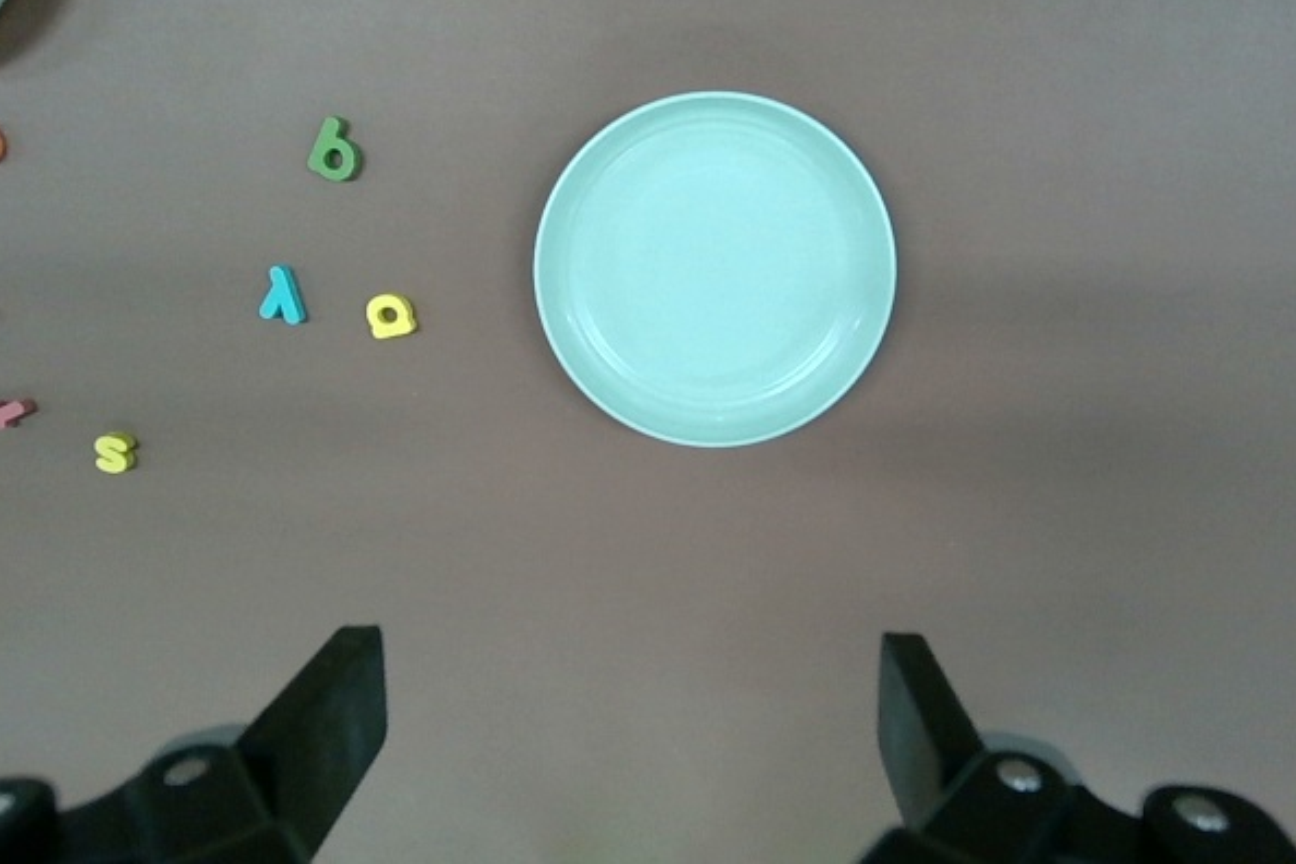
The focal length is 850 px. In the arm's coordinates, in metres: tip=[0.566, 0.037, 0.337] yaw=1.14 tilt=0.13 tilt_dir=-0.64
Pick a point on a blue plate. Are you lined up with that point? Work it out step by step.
Blue plate: pixel (716, 262)
Where the gripper would land: (685, 307)
Gap right in the image ≈ 0.019 m
Gap up in the image ≈ 0.026 m
Image right, in the arm's axes = (cos(yaw), sin(yaw)) = (cos(1.14), sin(1.14)) = (0.418, 0.909)
Image up, in the arm's axes = (-sin(yaw), cos(yaw)) = (-0.909, 0.418)
Move = gap right * image right + gap up * image up = 0.019 * (0.418, 0.909) + 0.026 * (-0.909, 0.418) = (-0.016, 0.028) m
Target = tip + move = (0.566, 0.037) + (-0.016, 0.028) = (0.550, 0.065) m
Length of the move = sqrt((-0.016)^2 + 0.028^2) = 0.032 m
Lined up (within 0.02 m)? 0.032 >= 0.02, so no
